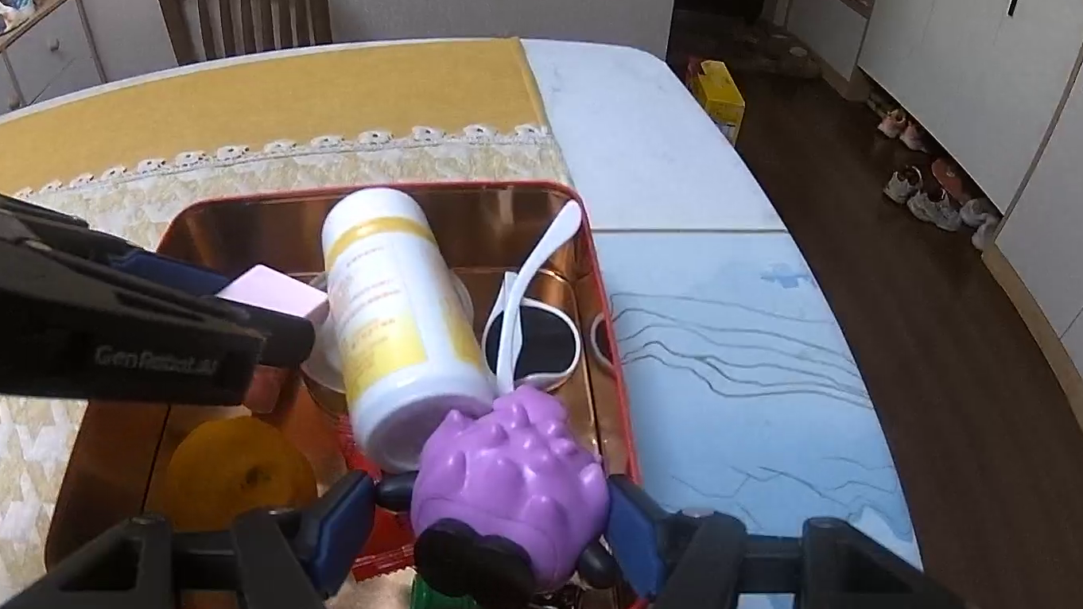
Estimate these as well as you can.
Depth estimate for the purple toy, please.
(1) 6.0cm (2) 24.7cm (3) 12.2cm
3
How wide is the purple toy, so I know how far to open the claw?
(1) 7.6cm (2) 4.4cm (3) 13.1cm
2
